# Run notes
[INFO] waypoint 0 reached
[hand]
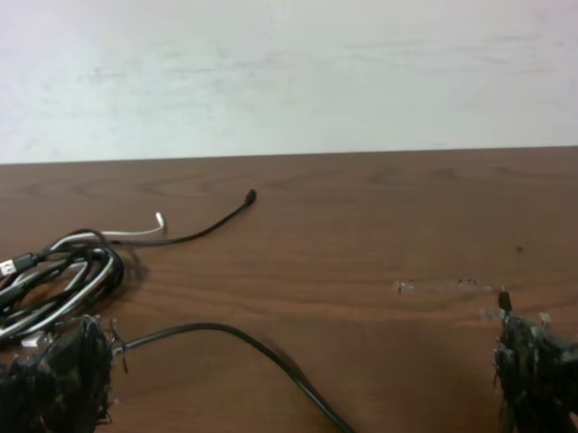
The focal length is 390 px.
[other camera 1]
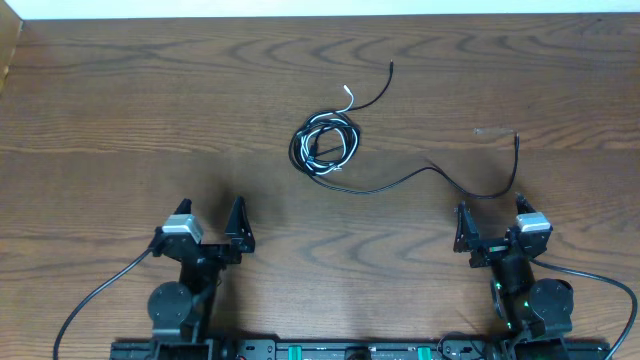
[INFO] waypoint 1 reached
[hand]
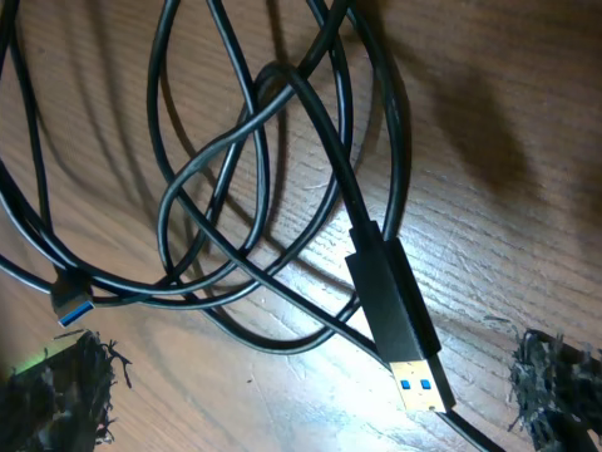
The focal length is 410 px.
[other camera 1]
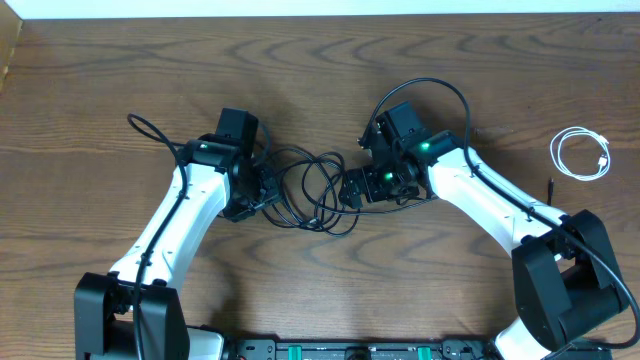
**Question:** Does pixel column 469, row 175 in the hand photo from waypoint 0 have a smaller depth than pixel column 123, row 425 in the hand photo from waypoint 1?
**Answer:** No.

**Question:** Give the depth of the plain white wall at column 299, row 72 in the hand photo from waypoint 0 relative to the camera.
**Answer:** 53.5 centimetres.

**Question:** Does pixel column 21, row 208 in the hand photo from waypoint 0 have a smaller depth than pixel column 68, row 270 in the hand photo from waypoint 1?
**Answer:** No.

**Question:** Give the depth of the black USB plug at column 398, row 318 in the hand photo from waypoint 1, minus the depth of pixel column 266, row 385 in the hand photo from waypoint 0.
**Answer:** -17.1 centimetres.

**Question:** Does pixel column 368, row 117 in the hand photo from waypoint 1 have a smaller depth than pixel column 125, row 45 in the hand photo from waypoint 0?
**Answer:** Yes.

